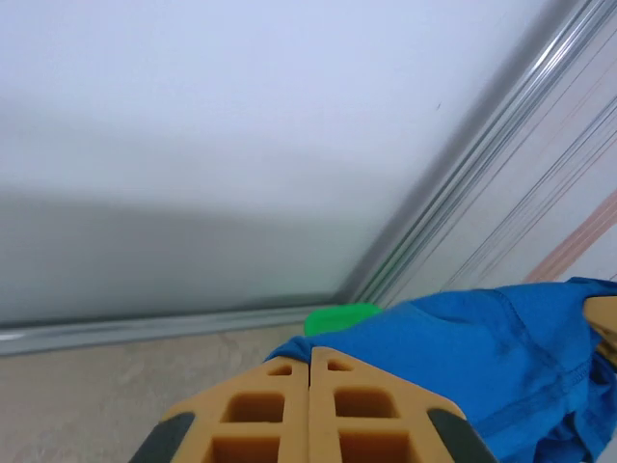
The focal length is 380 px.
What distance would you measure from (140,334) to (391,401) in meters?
0.662

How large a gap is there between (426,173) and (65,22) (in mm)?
724

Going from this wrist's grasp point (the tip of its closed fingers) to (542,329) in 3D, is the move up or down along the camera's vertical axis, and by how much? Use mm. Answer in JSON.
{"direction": "down", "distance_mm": 23}

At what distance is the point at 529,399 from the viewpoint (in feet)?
0.603

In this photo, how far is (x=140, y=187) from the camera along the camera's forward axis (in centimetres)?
55.8

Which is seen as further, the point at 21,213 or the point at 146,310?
the point at 146,310

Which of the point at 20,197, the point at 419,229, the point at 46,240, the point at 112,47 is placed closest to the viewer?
the point at 112,47

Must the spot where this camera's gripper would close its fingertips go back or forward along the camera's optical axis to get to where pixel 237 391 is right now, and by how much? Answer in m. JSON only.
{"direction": "back", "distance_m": 0.022}

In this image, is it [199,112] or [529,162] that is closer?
[199,112]

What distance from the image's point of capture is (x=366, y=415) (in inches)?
2.88

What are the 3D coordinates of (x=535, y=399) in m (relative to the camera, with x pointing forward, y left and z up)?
(0.185, -0.115, -0.085)

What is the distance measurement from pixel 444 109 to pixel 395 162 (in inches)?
5.59

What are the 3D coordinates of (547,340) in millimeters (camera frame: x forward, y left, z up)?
(208, -136, -63)

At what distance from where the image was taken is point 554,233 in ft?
2.199

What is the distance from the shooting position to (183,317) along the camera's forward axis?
71.8cm

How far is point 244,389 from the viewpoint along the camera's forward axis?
72 mm

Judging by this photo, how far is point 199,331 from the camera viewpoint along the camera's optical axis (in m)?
0.704

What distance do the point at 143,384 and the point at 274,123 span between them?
45.2 centimetres

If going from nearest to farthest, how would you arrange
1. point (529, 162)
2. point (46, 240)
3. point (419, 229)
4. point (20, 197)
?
point (20, 197) → point (46, 240) → point (529, 162) → point (419, 229)

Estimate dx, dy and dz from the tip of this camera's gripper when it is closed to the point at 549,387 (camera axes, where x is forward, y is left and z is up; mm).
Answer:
(99, -126, -48)

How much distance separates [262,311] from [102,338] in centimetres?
33.3

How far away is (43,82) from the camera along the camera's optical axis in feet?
1.368

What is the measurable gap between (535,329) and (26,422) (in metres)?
0.573

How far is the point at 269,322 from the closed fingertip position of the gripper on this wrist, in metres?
0.743

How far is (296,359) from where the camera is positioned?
0.277ft

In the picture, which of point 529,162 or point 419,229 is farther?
point 419,229

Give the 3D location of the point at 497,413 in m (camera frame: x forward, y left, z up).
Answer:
(0.171, -0.089, -0.085)
